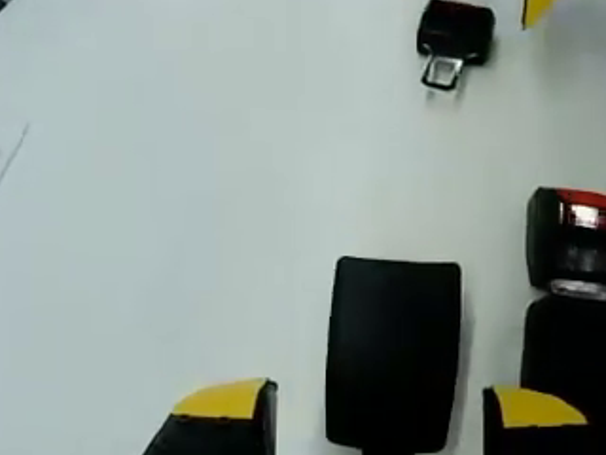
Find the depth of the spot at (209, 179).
Roughly 22.8 cm.
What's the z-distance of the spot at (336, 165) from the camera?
21.6 cm from the camera.
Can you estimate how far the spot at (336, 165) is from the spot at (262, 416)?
About 14.9 cm, straight-line.
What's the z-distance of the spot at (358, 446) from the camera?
13.9 cm or so.
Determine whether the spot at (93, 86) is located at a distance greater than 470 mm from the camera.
no
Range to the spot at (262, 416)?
Maybe 9.3 cm.
